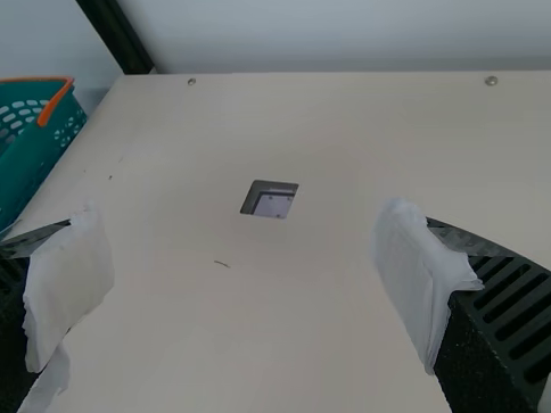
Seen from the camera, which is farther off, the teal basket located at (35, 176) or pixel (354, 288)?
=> The teal basket located at (35, 176) is further away.
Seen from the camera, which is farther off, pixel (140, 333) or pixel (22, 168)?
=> Pixel (22, 168) is further away.
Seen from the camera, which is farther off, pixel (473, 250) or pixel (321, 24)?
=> Pixel (321, 24) is further away.
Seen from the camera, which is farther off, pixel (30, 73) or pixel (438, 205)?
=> Pixel (30, 73) is further away.
